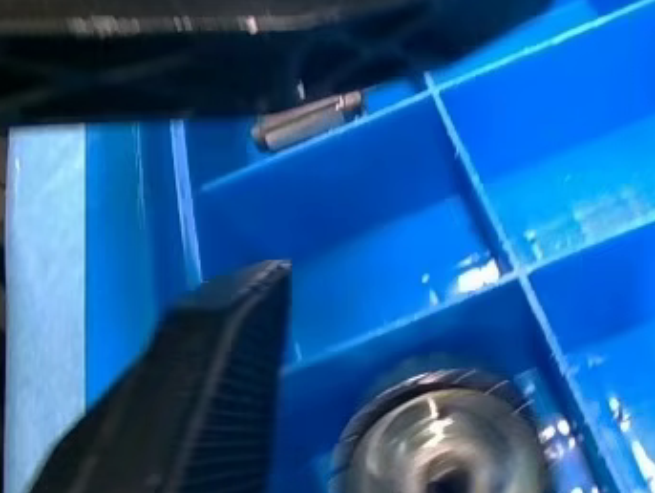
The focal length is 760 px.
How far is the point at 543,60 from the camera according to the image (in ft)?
0.546

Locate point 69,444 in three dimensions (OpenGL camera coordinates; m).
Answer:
(-0.023, -0.018, -0.072)

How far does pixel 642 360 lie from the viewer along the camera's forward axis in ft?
0.520

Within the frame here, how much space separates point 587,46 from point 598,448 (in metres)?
0.089

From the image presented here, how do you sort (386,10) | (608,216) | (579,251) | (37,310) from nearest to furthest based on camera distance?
(386,10)
(579,251)
(608,216)
(37,310)

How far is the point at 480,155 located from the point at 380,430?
0.074 m

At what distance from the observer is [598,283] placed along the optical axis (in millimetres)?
146

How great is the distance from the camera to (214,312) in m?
0.087

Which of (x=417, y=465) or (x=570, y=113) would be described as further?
(x=570, y=113)

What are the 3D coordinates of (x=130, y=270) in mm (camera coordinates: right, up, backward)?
(-37, -4, -147)

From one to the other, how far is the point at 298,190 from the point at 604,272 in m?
0.072

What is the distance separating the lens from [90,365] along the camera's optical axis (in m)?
0.140

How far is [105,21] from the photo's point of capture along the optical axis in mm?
91

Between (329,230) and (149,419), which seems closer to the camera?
(149,419)

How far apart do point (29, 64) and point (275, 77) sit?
30 millimetres

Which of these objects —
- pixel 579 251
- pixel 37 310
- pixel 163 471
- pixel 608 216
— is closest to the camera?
pixel 163 471

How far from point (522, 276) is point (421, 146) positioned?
0.050 metres

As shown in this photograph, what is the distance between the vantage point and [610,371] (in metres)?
0.161

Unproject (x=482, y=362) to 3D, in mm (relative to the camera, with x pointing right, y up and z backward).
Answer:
(32, -24, -156)

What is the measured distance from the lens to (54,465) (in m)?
0.070

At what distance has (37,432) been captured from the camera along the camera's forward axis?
19.8 cm

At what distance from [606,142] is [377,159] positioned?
0.061 meters

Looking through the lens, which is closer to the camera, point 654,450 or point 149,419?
point 149,419
